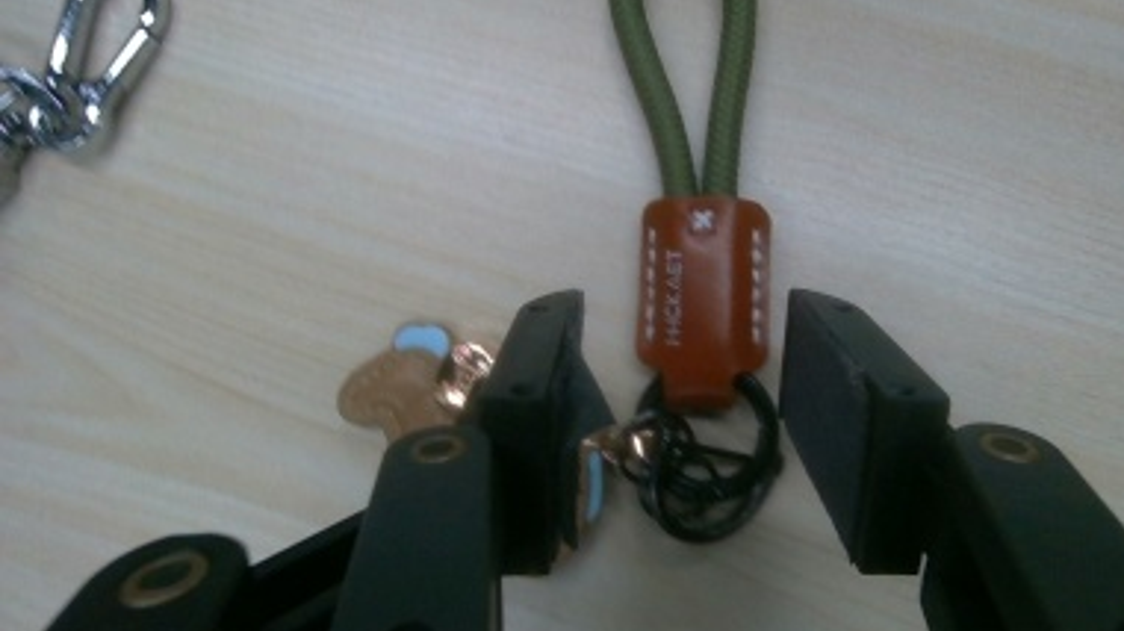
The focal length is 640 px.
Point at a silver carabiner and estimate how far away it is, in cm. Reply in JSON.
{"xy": [92, 98], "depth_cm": 14.5}
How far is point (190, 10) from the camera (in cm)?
15.0
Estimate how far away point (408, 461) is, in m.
0.07
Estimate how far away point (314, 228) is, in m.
0.14
